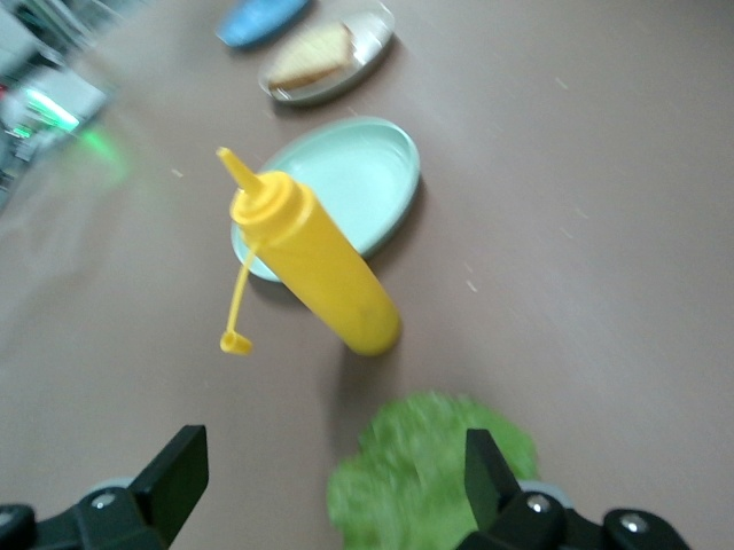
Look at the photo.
Q: From where the camera sits, does the spot at (529,375) lie nearer than the spot at (34,203)?
A: No
B: Yes
A: B: Yes
Q: the spot at (145,131) further than 100 centimeters from cam
A: No
B: Yes
A: A: No
Q: Where along the depth axis is the spot at (49,401), counting from the camera?
A: 46.4 centimeters
B: 101.6 centimeters
A: A: 46.4 centimeters
Q: How far is the spot at (318,84) from where the picture was taken?
A: 33.9 centimeters
B: 57.2 centimeters
C: 20.1 centimeters
A: B: 57.2 centimeters
Q: Distance of the spot at (379,364) from the lens?
A: 32.1 centimeters
B: 49.1 centimeters
A: A: 32.1 centimeters
